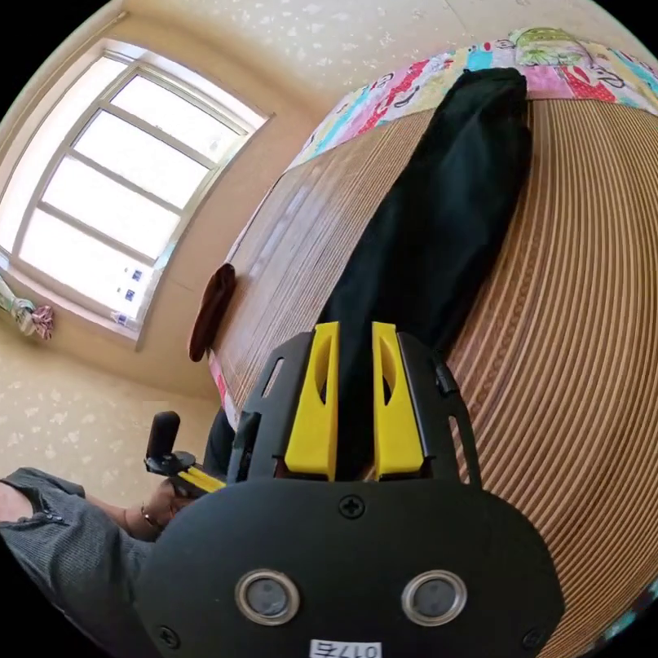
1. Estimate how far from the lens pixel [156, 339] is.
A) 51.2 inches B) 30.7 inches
A) 51.2 inches
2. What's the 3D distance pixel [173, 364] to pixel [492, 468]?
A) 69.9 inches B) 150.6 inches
A) 69.9 inches
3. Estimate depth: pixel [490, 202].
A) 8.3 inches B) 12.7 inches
A) 8.3 inches
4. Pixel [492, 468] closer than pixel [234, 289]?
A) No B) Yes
B) Yes
